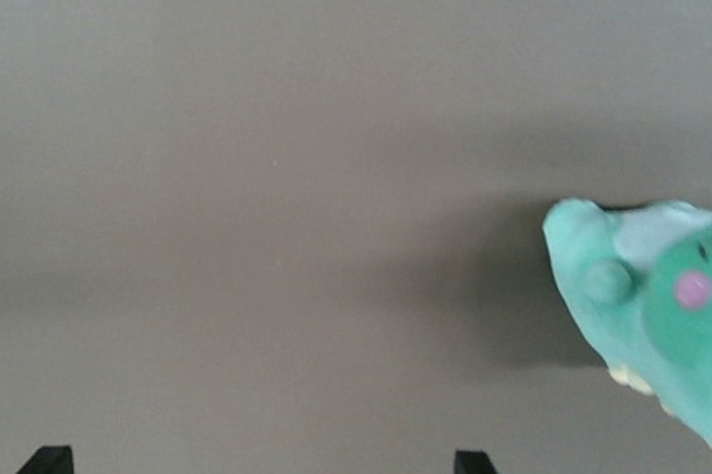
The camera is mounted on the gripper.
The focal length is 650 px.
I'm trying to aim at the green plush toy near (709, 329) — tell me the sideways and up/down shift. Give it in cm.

19.2 centimetres to the right, 0.1 centimetres up

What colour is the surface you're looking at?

Greyish brown

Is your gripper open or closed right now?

Open

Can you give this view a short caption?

A soft, mint-green toy with a pink cheek spot lies at the right edge of a plain surface.

